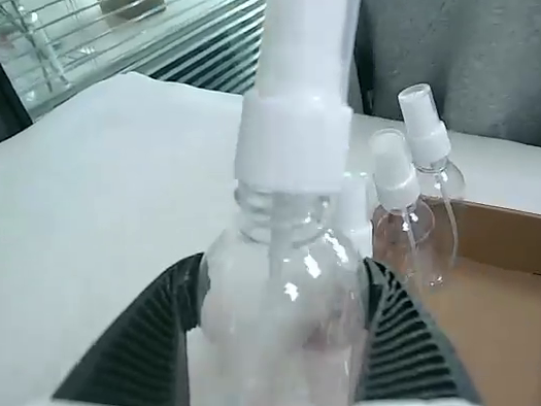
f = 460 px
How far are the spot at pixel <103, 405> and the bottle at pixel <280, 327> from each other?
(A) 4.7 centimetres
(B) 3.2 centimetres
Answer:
(A)
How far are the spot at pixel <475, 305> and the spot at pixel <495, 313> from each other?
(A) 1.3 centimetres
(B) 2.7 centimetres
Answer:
(A)
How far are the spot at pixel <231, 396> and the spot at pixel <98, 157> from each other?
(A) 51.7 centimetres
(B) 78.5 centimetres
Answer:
(A)
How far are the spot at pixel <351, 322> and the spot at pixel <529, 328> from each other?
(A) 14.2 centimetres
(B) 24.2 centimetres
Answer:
(B)
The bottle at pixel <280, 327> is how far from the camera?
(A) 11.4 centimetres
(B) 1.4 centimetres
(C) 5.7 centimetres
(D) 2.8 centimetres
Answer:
(A)
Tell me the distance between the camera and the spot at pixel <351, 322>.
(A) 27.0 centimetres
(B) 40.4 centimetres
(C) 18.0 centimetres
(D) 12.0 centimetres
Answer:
(D)
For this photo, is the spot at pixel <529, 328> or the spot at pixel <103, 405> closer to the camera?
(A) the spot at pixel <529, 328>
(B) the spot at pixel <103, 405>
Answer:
(B)
